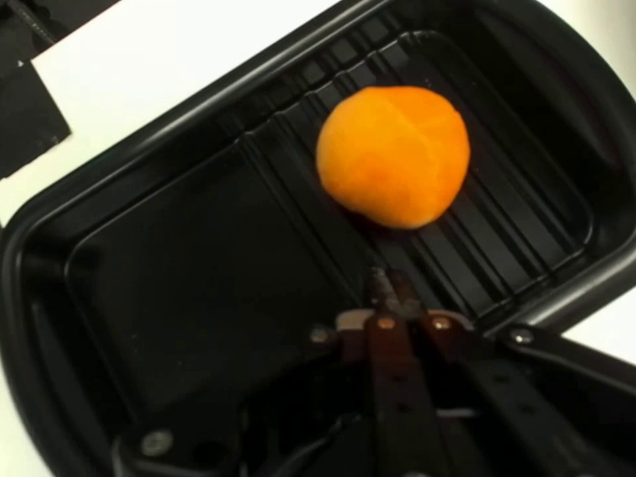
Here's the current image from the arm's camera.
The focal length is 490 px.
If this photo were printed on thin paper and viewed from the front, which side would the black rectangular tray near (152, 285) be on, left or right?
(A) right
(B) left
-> B
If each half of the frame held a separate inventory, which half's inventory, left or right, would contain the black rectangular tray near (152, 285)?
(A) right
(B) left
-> B
